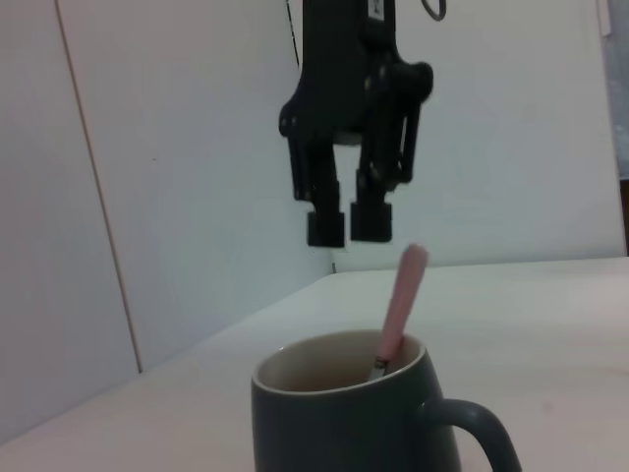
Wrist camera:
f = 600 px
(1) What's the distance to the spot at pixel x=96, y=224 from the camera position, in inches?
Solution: 24.0 inches.
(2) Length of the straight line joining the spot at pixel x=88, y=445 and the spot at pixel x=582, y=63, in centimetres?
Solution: 66.9 centimetres.
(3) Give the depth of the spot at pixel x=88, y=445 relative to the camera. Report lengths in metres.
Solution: 0.472 metres.
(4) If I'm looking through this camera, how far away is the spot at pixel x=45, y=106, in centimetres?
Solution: 57.3 centimetres.
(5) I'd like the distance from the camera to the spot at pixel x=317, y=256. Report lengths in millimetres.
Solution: 938 millimetres.
